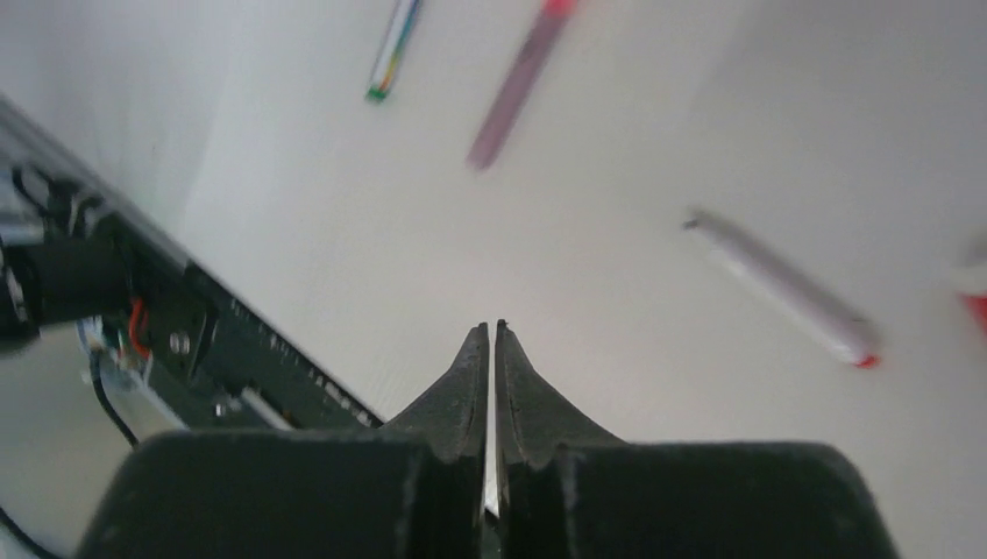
Depth to the white pen @ [814, 309], please. A rough figure will do.
~20 cm
Along its longest axis, how long is the white pen @ [814, 309]? A rough figure will do.
~9 cm
Would you say the white pen @ [814, 309] is wider than 3 cm? Answer yes or no.
No
